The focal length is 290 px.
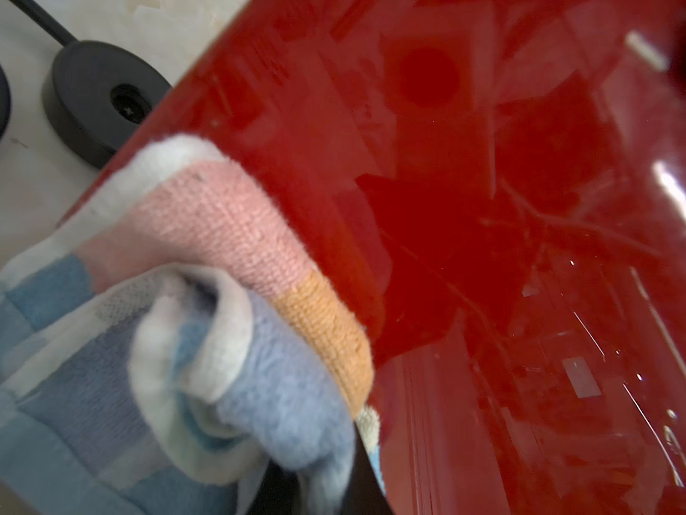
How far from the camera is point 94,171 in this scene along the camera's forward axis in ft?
0.411

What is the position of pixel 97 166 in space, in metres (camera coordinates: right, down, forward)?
(-0.114, -0.040, 0.124)

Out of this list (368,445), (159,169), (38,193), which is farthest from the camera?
(38,193)

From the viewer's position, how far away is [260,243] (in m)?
0.059

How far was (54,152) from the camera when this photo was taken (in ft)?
0.376

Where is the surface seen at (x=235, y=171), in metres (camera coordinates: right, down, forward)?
(-0.024, -0.018, 0.061)

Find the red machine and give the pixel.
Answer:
(492, 223)

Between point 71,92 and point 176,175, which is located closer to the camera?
point 176,175

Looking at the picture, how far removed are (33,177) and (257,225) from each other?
12.0 cm

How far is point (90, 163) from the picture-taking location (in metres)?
0.123

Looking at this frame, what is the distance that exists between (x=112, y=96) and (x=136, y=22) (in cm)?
7.5

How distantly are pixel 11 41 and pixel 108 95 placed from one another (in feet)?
0.130

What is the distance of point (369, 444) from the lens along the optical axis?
2.87 inches

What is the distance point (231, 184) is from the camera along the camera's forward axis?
58 millimetres

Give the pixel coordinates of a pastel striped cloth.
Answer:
(200,272)

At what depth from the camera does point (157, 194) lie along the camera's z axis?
5.1cm

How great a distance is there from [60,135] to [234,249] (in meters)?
0.128

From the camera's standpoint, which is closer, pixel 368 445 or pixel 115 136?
pixel 368 445

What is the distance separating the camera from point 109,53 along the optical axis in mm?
130
